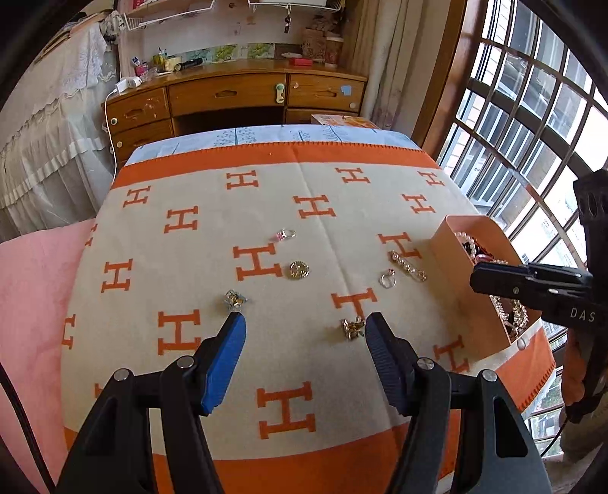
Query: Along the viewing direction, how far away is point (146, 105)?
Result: 653 millimetres.
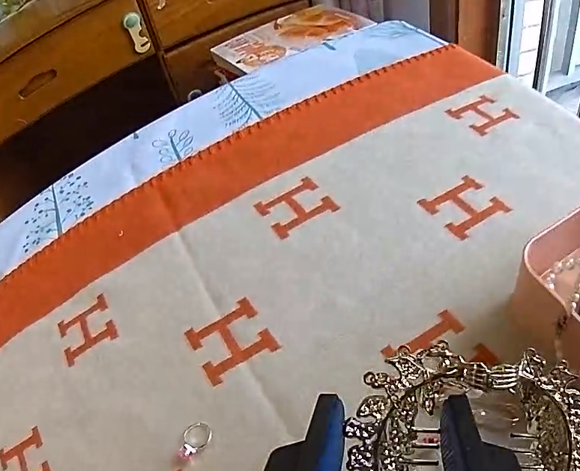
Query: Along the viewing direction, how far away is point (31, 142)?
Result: 904 millimetres.
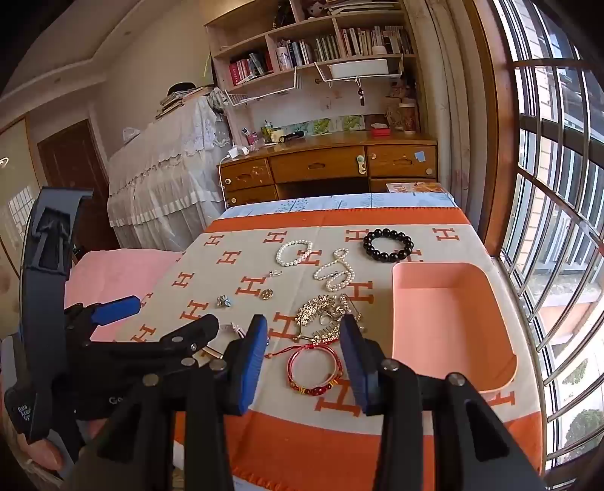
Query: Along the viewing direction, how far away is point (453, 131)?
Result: 721 millimetres.
